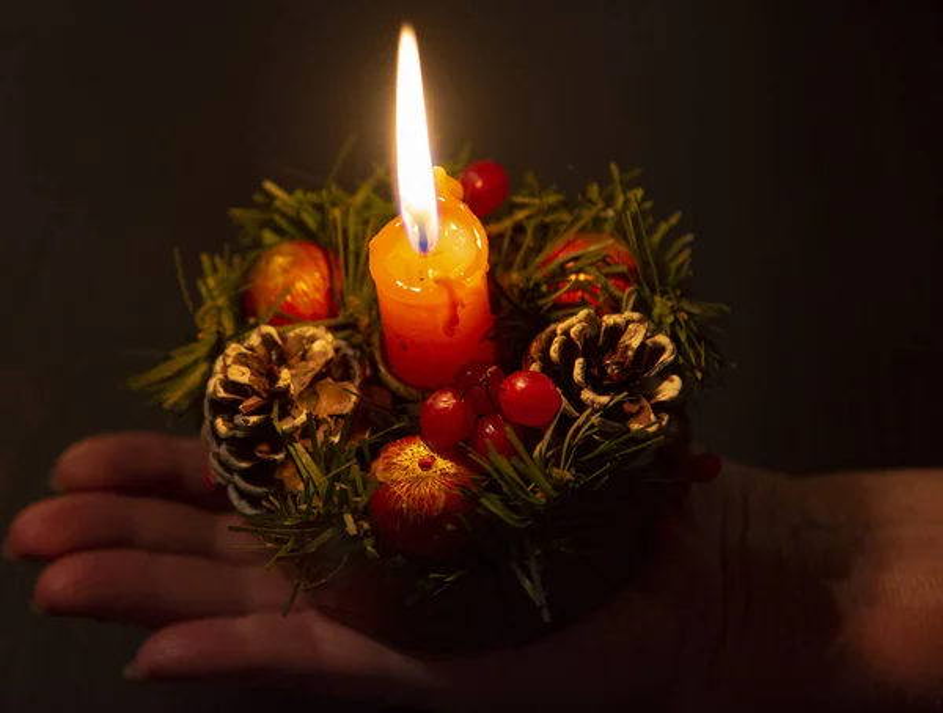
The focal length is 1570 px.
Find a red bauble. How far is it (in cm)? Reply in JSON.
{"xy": [420, 498], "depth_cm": 36.2}
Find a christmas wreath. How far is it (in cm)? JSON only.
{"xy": [472, 437], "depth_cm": 37.3}
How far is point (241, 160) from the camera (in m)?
0.564
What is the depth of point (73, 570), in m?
0.453
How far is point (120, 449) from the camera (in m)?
0.487
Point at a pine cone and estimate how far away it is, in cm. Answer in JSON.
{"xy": [266, 394], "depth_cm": 37.6}
